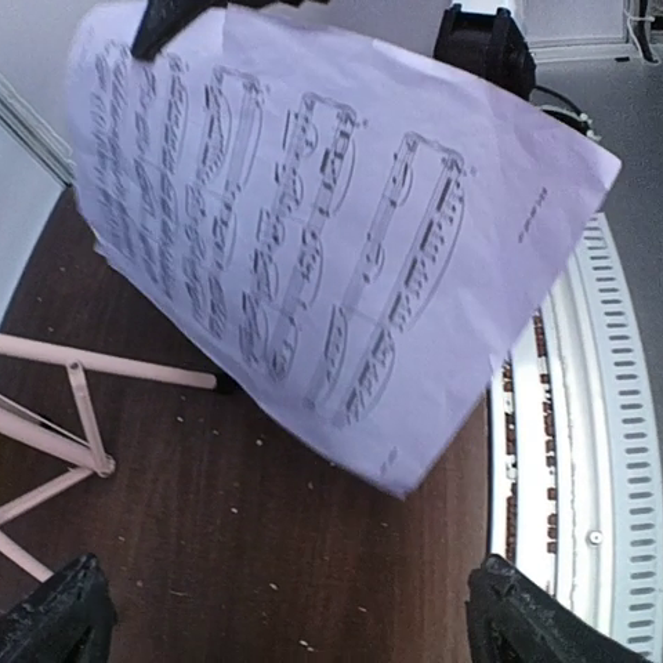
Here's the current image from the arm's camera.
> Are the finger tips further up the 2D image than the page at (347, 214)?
no
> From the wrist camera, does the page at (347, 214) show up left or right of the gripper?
right
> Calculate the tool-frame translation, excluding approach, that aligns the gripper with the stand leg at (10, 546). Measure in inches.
left: 8.1 in and down: 6.5 in
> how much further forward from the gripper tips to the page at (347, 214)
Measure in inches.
4.8 in
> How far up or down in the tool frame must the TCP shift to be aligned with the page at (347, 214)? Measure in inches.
up: 2.4 in
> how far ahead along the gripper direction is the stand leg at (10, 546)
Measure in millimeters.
130 mm
